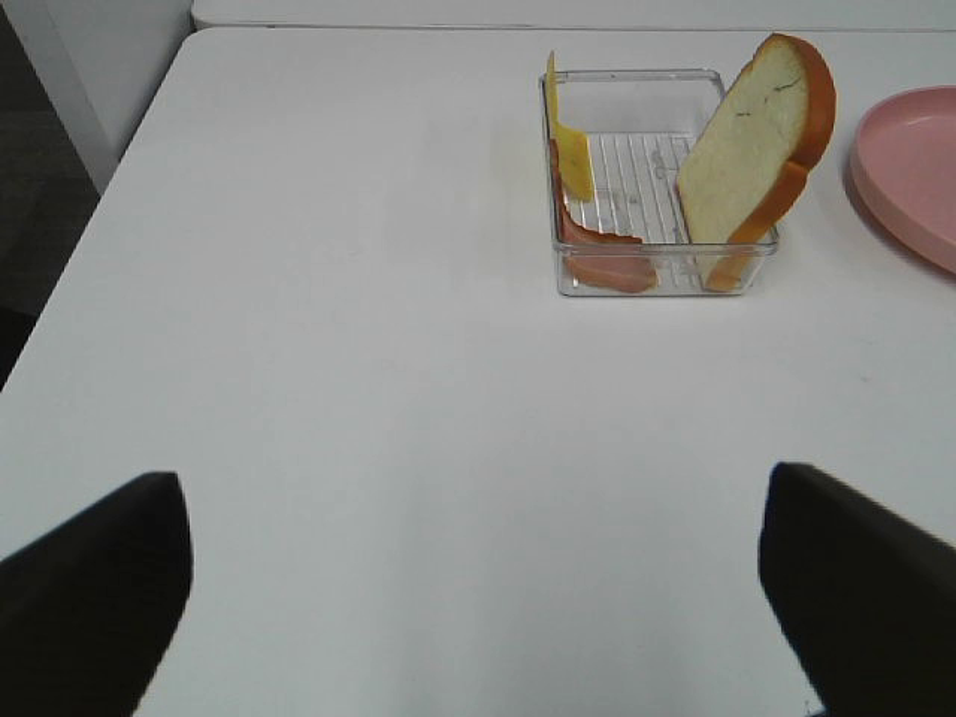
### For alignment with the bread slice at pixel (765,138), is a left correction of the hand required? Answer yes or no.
No.

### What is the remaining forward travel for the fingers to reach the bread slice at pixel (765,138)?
0.335m.

